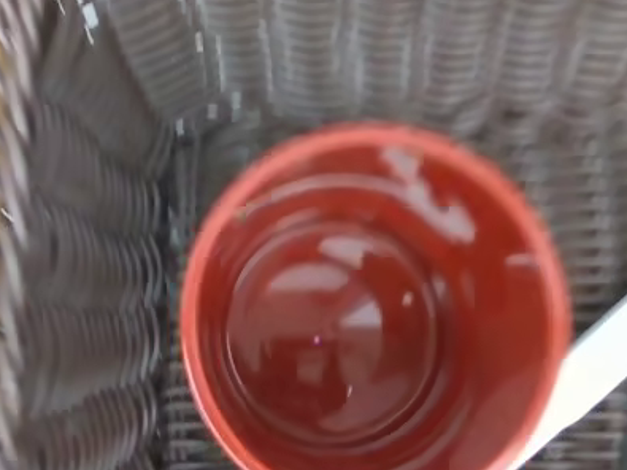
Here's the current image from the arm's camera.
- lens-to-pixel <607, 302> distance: 31.1 centimeters
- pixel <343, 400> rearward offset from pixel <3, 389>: 8.9 centimeters
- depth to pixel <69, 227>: 24.1 centimeters
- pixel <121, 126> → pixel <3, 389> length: 9.3 centimeters
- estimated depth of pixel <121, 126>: 27.6 centimeters
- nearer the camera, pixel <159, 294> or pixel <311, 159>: Pixel <311, 159>
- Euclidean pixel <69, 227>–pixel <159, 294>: 6.2 centimeters
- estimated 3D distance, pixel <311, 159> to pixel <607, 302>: 12.6 centimeters
